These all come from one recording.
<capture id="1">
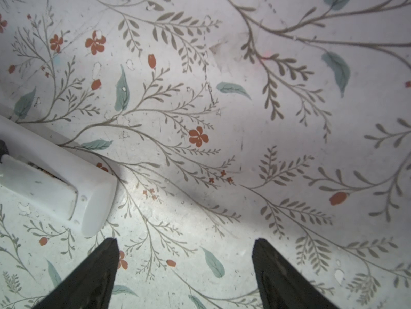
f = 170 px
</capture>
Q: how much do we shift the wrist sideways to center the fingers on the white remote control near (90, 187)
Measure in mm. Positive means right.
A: -68
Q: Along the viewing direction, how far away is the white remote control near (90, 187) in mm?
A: 124
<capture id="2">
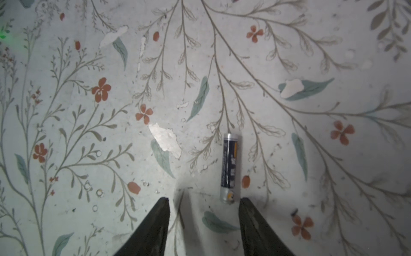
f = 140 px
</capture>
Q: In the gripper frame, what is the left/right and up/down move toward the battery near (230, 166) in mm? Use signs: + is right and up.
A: (19, 20)
